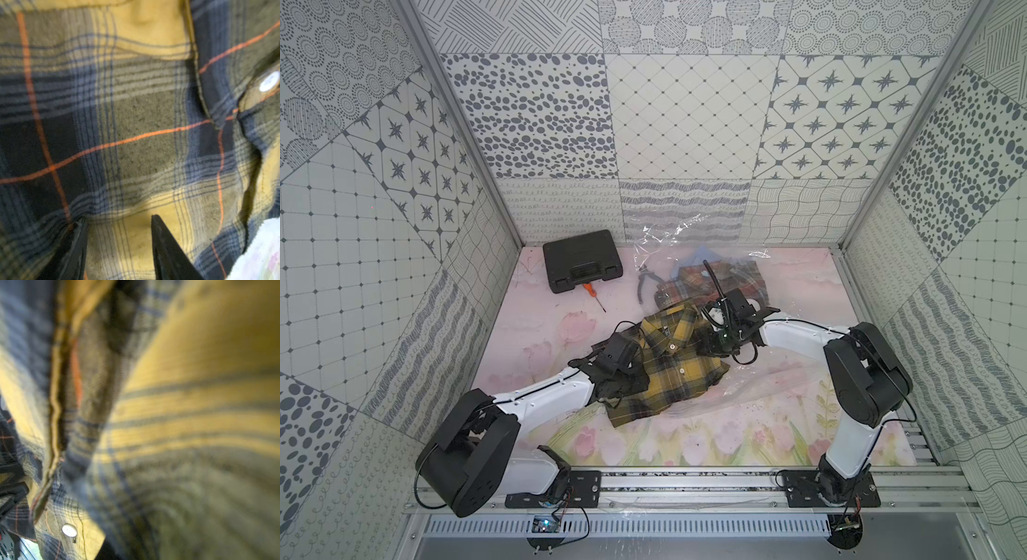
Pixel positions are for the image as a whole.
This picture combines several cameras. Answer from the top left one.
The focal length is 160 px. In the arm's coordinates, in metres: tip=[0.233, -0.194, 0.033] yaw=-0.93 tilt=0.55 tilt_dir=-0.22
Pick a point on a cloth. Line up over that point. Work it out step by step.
Cloth: at (141, 121)
Where the gripper would land: (116, 219)
Error right in the picture ≈ 0.011 m
Error up in the picture ≈ 0.059 m
Picture right, in the arm's axes = (cos(yaw), sin(yaw)) = (cos(-0.93), sin(-0.93)) = (0.598, -0.802)
Picture up, in the arm's axes = (-sin(yaw), cos(yaw)) = (0.802, 0.598)
Move = error right * picture right + error up * picture up = 0.011 * (0.598, -0.802) + 0.059 * (0.802, 0.598) = (0.054, 0.026) m
New position = tip + move = (0.233, -0.194) + (0.054, 0.026) = (0.287, -0.168) m
Distance to move = sqrt(0.054^2 + 0.026^2) = 0.060 m
Already lined up (within 0.02 m)? 0.060 >= 0.02, so no
